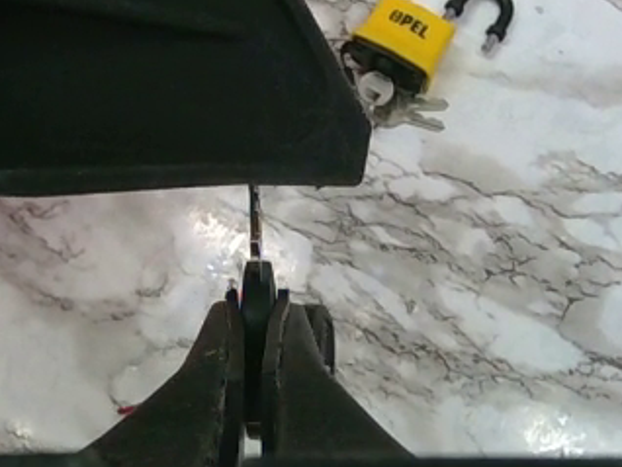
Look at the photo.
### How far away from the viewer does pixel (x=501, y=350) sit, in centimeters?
38.1 cm.

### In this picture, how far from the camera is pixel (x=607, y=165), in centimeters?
39.8 cm.

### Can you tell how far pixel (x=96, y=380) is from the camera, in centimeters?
40.5 cm.

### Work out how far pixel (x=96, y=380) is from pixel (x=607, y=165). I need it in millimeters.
289 mm.

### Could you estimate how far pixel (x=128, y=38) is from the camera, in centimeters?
10.7 cm.

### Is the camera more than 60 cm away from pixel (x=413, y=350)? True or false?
False.

